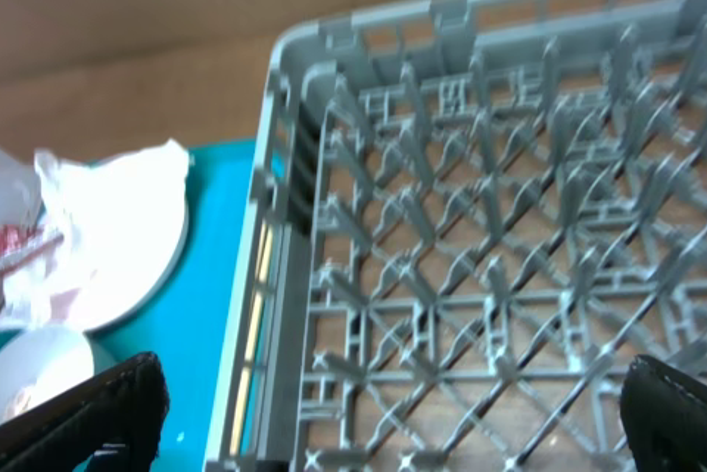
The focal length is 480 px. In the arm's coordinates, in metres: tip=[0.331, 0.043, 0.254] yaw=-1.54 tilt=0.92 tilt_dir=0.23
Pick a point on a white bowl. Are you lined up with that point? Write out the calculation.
White bowl: at (50, 359)
Going straight down, the gripper lands at: (487, 426)
Offset right in the picture ≈ -0.370 m
Offset up in the picture ≈ 0.050 m
Picture right, in the arm's axes = (cos(yaw), sin(yaw)) = (cos(-1.54), sin(-1.54)) = (0.031, -1.000)
Picture up, in the arm's axes = (-sin(yaw), cos(yaw)) = (1.000, 0.031)
Move = offset right × picture right + offset up × picture up = -0.370 × (0.031, -1.000) + 0.050 × (1.000, 0.031) = (0.039, 0.372) m
Goal = tip + move = (0.331, 0.043) + (0.039, 0.372) = (0.370, 0.415) m
Length of the move = √(0.039² + 0.372²) = 0.374 m
Lined up (within 0.02 m)? 0.374 ≥ 0.02, so no
